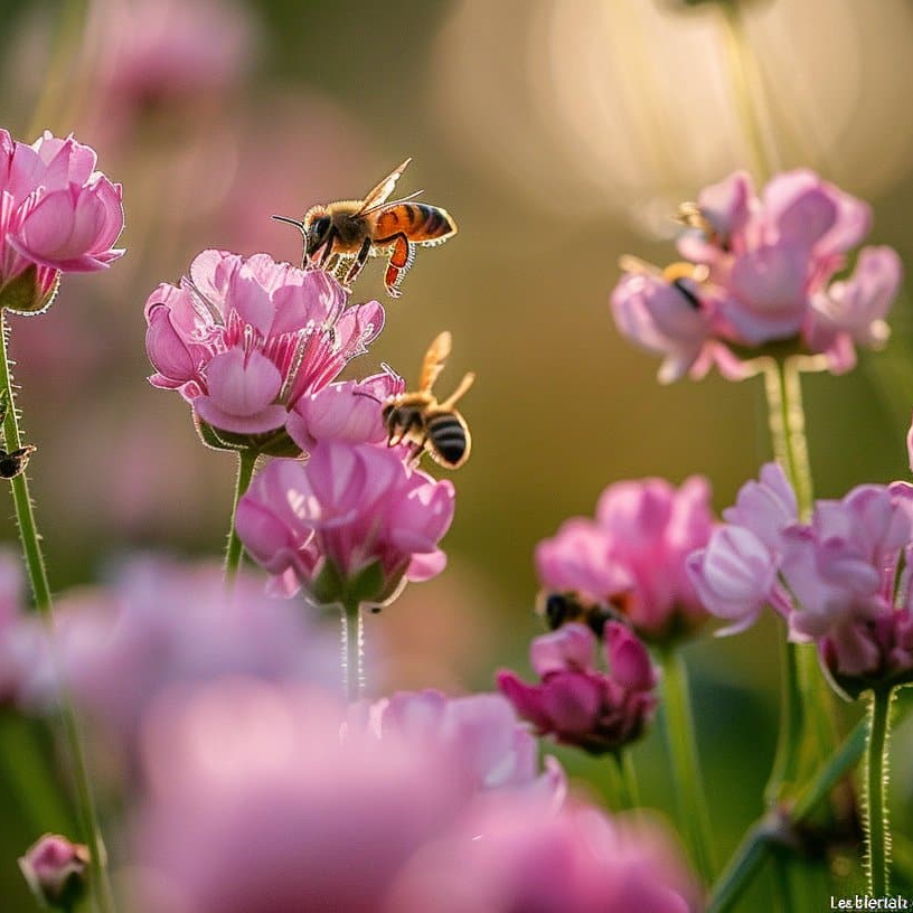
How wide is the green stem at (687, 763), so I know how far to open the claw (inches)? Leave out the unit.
0.1

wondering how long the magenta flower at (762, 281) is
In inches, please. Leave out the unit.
1.0

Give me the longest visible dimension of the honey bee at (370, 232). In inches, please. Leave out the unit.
0.6

